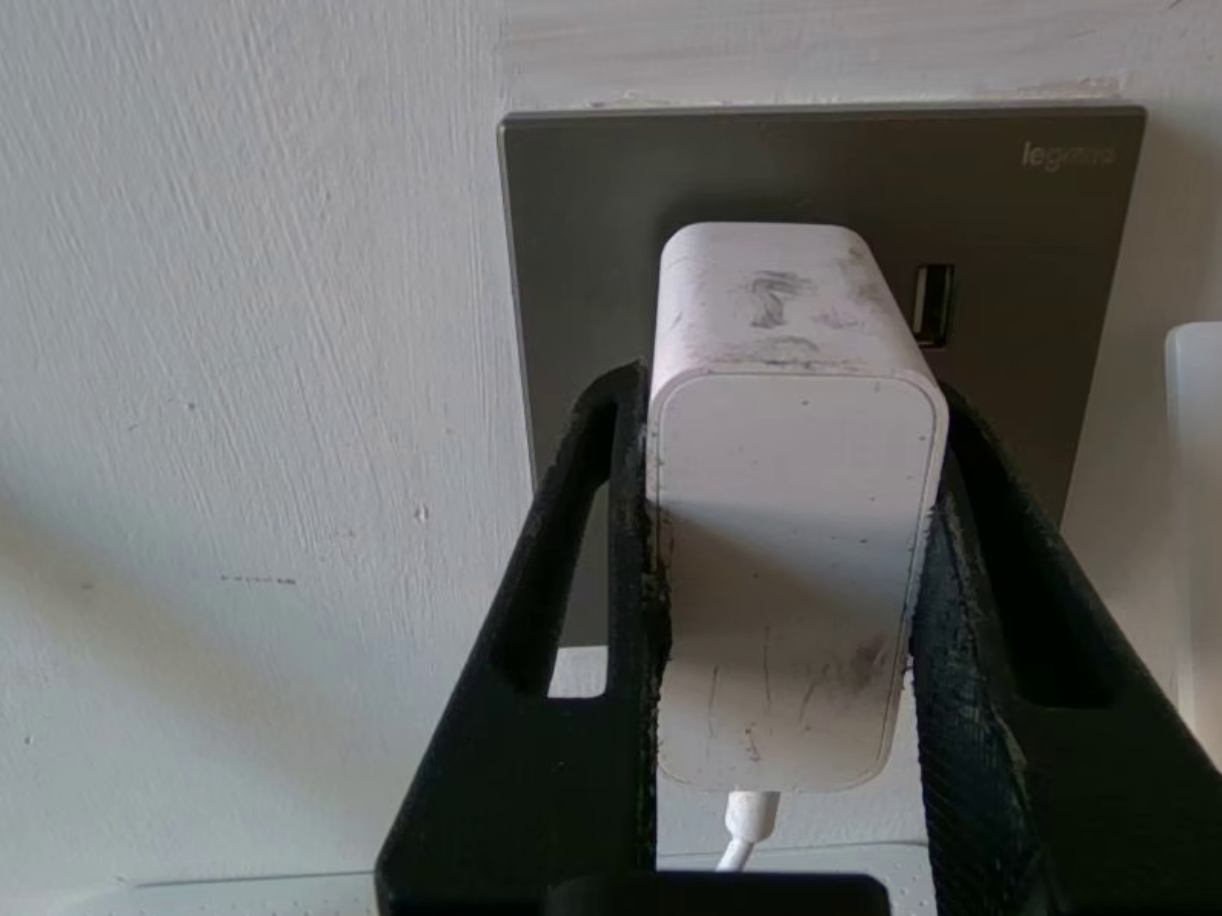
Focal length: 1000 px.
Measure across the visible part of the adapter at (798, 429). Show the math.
Actual span ≈ 7.2 cm
Endpoints: (798, 225), (798, 792)
Apparent span = 792 - 225 = 567 px
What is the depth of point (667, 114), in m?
0.131
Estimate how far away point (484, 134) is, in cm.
13.8
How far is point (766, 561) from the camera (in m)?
0.108
